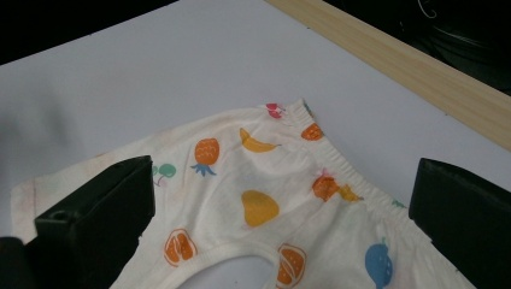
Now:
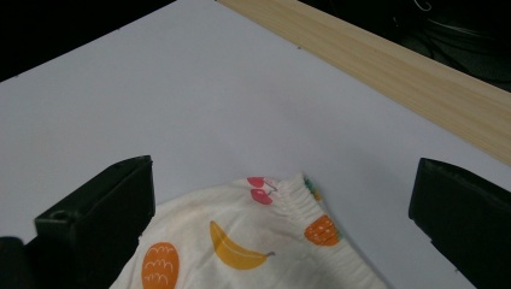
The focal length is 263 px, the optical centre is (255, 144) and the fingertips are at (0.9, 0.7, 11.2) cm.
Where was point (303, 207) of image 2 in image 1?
[301, 119]
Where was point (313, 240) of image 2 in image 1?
[306, 138]
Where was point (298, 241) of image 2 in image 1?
[296, 140]
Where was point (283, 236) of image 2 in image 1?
[287, 137]
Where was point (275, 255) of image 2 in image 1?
[281, 146]
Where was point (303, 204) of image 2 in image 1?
[301, 117]
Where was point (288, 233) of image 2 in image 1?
[290, 135]
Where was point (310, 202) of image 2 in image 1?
[306, 116]
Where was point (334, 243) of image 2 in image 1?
[319, 139]
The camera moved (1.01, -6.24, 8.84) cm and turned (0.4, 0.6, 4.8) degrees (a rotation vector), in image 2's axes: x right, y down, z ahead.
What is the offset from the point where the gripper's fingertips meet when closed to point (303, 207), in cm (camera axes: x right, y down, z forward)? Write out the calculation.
Match in image 1: (301, 119)
Lens distortion: small
Without the rotation = (301, 119) rotated by (-0.4, -0.6, -4.8) degrees = (296, 117)
Shift in y = 117 - 207 = -90 px
Pixels from centre = 117 - 144 = -27 px
Depth = (focal length · move down - pixels from centre · move ahead) / shift = (263 · (-6.24) - (-27) · 8.84) / (-90) = (-1641.12 - (-238.68)) / (-90) = -1402.44 / (-90) = 15.6 cm
Right of the camera = (x - centre x) · depth / focal length = (303 - 255) · 15.6 / 263 = 2.8 cm
Down from the camera = (y - centre y) · depth / focal length = (207 - 144) · 15.6 / 263 = 3.7 cm
Offset = (right, down, depth) - fingertips = (2.8, 3.7, 15.6) - (0.9, 0.7, 11.2) = (1.9, 3.0, 4.4) cm
Between the fingers? no
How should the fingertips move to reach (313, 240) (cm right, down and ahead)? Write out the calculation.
Match in image 1: (306, 138)
Lens distortion: small
Without the rotation = (306, 138) rotated by (-0.4, -0.6, -4.8) degrees = (303, 136)
Shift in y = 136 - 240 = -104 px
Pixels from centre = 136 - 144 = -8 px
Depth = (focal length · move down - pixels from centre · move ahead) / shift = (263 · (-6.24) - (-8) · 8.84) / (-104) = (-1641.12 - (-70.72)) / (-104) = -1570.4 / (-104) = 15.1 cm
Right of the camera = (x - centre x) · depth / focal length = (313 - 255) · 15.1 / 263 = 3.3 cm
Down from the camera = (y - centre y) · depth / focal length = (240 - 144) · 15.1 / 263 = 5.5 cm
Offset = (right, down, depth) - fingertips = (3.3, 5.5, 15.1) - (0.9, 0.7, 11.2) = (2.4, 4.8, 3.9) cm
Between the fingers? no
